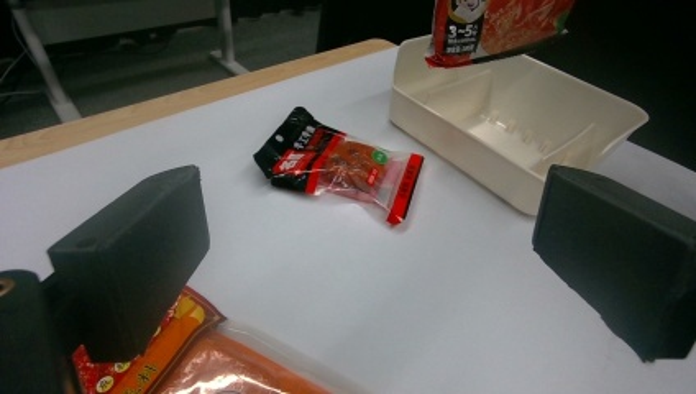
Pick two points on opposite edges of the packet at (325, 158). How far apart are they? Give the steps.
Actual size: about 15.2 cm
Edges: (267, 140), (414, 187)
Apparent size = sqrt((414 - 267)^2 + (187 - 140)^2) = 154 px
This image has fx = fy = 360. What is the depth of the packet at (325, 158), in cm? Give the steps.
Distance from the camera = focal length * actual size / apparent size = 360 * 15.2 / 154 = 35.5 cm
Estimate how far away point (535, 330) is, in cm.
26.4
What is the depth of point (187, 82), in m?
1.69
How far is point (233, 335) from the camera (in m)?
0.23
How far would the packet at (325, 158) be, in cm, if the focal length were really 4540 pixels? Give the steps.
Distance from the camera = focal length * actual size / apparent size = 4540 * 15.2 / 154 = 448.1 cm
